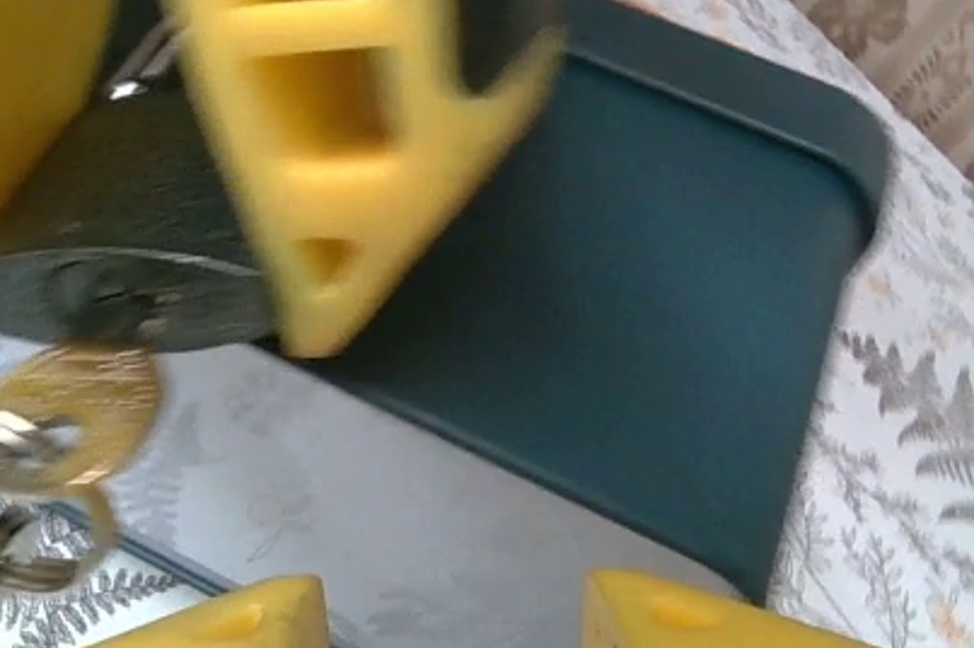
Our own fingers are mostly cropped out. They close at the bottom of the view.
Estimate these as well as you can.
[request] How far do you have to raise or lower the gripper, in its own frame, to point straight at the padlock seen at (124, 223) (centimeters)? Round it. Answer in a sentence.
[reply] The TCP, moving up or down in gripper coordinates to center on the padlock seen at (124, 223), needs to go 4 cm up.
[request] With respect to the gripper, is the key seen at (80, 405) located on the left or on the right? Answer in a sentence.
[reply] To reach the key seen at (80, 405), the hand has to go left.
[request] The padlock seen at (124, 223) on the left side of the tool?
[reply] Yep.
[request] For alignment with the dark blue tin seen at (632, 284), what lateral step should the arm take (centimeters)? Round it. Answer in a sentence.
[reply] In the left-right direction, the dark blue tin seen at (632, 284) is displaced from the claw by 2 cm right.
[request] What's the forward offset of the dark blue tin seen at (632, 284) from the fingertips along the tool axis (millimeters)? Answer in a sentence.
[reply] Looking down the gripper's axis, the fingertips are behind the dark blue tin seen at (632, 284) by 31 mm.
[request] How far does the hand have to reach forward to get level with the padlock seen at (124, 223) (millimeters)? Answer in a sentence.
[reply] The forward offset of the padlock seen at (124, 223) from the gripper's fingertips along the gripper's pointing direction is 8 mm.
